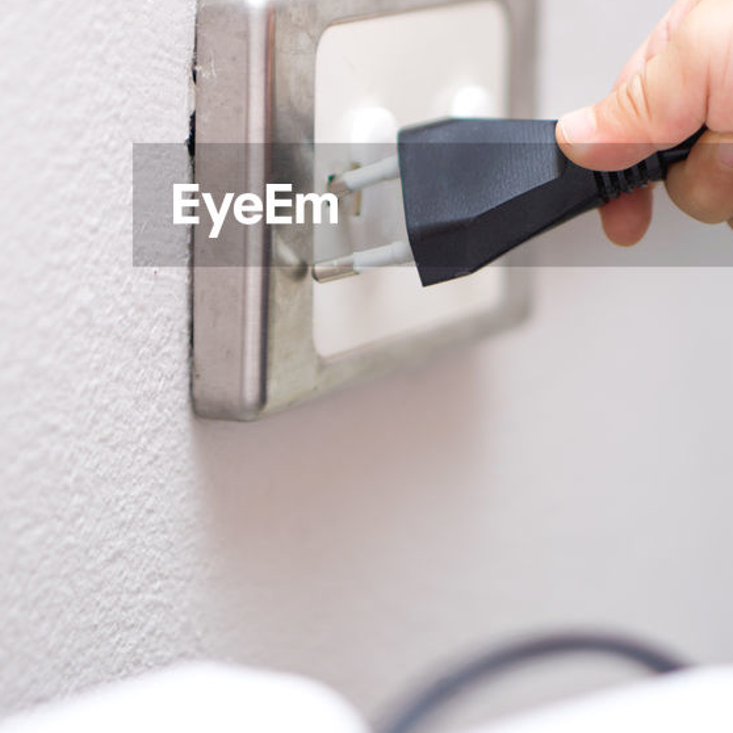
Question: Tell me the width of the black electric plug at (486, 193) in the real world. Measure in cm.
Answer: 2.5cm.

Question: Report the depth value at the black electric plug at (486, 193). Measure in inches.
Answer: 13.5in.

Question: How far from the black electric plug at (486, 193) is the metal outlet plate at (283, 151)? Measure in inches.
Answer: 1.5in.

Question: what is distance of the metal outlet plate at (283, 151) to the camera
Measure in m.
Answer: 0.351m.

